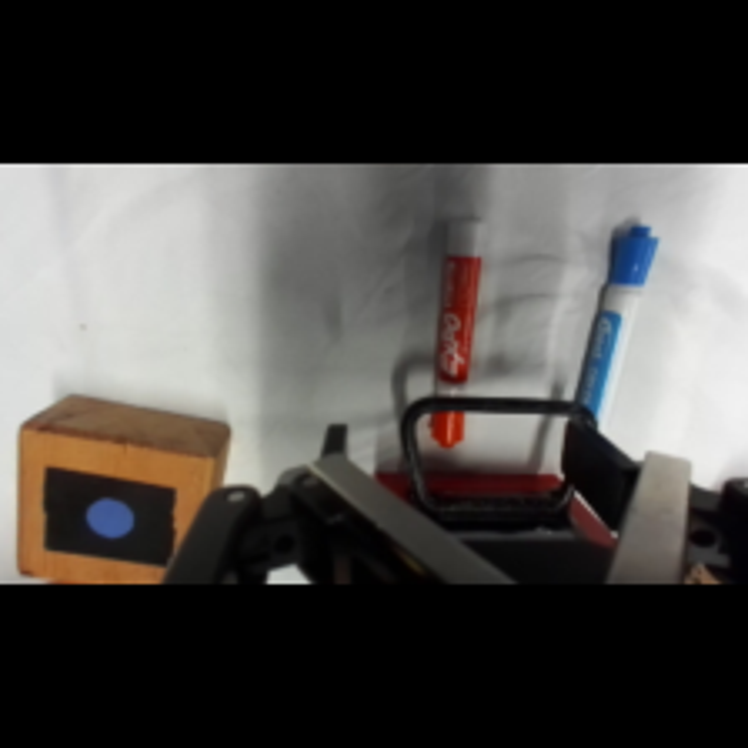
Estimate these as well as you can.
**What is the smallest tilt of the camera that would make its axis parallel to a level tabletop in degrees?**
73

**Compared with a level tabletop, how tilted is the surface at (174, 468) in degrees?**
1

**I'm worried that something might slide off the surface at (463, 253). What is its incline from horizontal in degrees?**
13

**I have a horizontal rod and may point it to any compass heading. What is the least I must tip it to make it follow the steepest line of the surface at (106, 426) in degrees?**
86

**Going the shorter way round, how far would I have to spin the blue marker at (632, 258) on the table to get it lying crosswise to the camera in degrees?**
84

